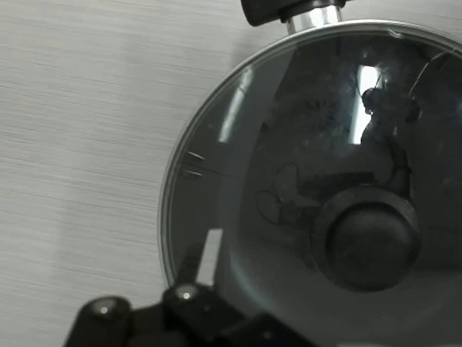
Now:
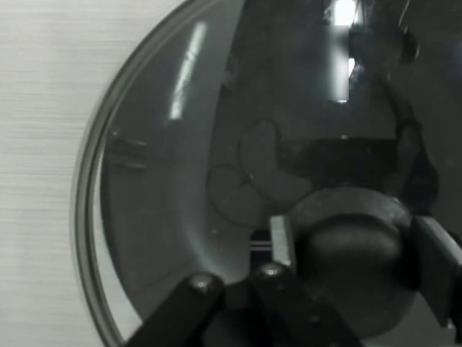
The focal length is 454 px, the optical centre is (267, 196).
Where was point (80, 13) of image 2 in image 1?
[158, 39]
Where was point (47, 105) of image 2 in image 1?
[116, 113]
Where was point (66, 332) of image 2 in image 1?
hidden
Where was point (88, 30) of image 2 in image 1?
[162, 54]
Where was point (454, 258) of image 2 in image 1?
on the gripper
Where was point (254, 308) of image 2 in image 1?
on the gripper
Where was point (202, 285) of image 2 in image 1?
on the gripper
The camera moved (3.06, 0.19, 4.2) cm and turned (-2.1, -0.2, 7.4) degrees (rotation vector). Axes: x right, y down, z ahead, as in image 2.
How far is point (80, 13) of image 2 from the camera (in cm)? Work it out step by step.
Same point in image 1: (158, 39)
Lens distortion: small
With the camera's turn undone = (158, 39) rotated by (2.1, 0.2, -7.4) degrees = (138, 36)
Disparity in x = 138 − 80 = 58 px
Pixels from centre = 138 − 267 = -129 px
Depth = (focal length × move right − pixels from centre × move ahead) ÷ disparity = (454 × 3.06 − (-129) × 4.2) ÷ 58 = (1389.24 − (-541.8)) ÷ 58 = 1931.04 ÷ 58 = 33.3 cm
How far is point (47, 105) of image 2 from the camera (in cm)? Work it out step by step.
Same point in image 1: (116, 113)
Lens distortion: small
With the camera's turn undone = (116, 113) rotated by (2.1, 0.2, -7.4) degrees = (106, 116)
Disparity in x = 106 − 47 = 59 px
Pixels from centre = 106 − 267 = -161 px
Depth = (focal length × move right − pixels from centre × move ahead) ÷ disparity = (454 × 3.06 − (-161) × 4.2) ÷ 59 = (1389.24 − (-676.2)) ÷ 59 = 2065.44 ÷ 59 = 35.0 cm
